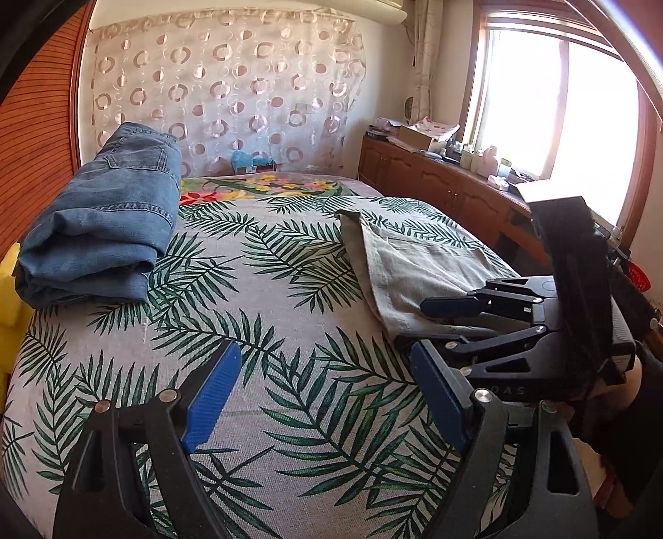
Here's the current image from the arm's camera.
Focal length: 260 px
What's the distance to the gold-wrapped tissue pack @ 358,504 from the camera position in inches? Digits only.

gold-wrapped tissue pack not visible

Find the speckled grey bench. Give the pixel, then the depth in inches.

speckled grey bench not found

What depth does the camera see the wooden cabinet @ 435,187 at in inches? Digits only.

59.1

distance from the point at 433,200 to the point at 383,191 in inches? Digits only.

20.0

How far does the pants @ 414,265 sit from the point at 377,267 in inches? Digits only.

1.8

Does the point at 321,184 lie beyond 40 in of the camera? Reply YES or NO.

YES

